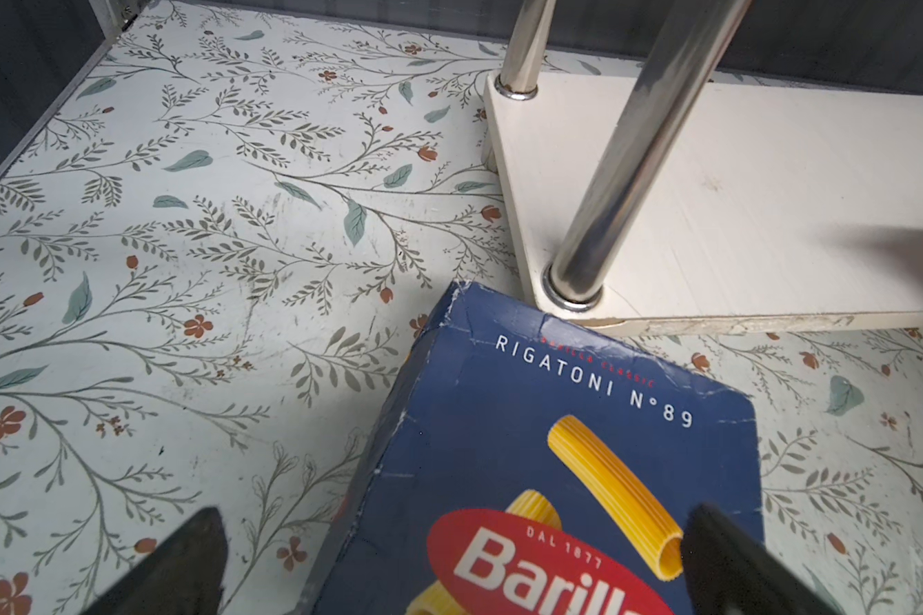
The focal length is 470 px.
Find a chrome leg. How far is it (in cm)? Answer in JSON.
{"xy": [708, 9], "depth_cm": 12.9}
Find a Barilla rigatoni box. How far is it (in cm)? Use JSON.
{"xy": [502, 560], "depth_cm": 15.5}
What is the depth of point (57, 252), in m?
0.281
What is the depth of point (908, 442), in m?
0.275
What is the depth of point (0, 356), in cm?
24.2
